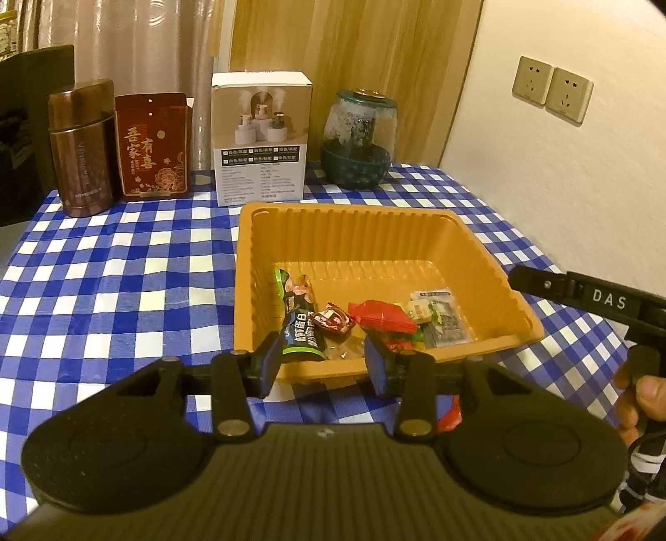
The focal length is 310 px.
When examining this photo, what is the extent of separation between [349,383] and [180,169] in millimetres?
376

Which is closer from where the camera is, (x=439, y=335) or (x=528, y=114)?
(x=439, y=335)

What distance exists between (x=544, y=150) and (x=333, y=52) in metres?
0.430

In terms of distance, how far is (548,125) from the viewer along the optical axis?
0.422 metres

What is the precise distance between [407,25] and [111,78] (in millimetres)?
1199

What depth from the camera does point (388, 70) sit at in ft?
1.704

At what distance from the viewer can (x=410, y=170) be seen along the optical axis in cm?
66.2

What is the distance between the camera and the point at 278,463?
1.95 inches

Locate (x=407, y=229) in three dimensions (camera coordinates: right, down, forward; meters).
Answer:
(0.105, -0.041, 0.380)

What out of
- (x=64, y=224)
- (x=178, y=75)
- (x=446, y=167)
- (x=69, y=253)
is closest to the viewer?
(x=69, y=253)

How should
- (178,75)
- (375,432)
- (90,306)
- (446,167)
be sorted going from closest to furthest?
(375,432), (90,306), (446,167), (178,75)

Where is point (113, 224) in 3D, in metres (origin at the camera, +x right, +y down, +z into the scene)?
(-0.301, -0.054, 0.366)

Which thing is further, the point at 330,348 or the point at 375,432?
the point at 330,348

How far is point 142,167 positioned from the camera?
0.388m

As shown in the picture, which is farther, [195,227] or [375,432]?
[195,227]

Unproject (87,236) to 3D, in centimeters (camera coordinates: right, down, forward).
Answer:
(-33.0, -3.6, 33.9)

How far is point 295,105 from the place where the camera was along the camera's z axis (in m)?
0.379

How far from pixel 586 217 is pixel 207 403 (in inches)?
23.70

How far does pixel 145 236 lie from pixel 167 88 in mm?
1070

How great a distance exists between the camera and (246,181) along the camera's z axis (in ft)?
1.428

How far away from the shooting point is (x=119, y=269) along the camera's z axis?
12.10 inches

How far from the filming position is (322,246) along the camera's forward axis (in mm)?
368

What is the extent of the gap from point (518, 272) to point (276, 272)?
0.764ft
